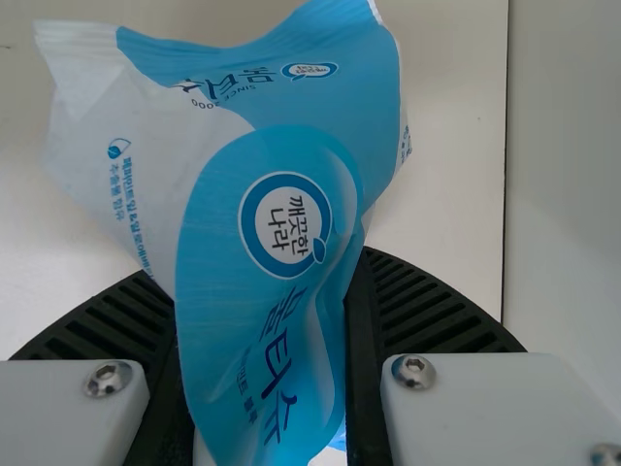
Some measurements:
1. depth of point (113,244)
Point (113,244) sits about 129 mm away.
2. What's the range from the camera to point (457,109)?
144 mm, roughly.
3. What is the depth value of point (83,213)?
Its depth is about 125 mm.
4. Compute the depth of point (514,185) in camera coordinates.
That's 154 mm.
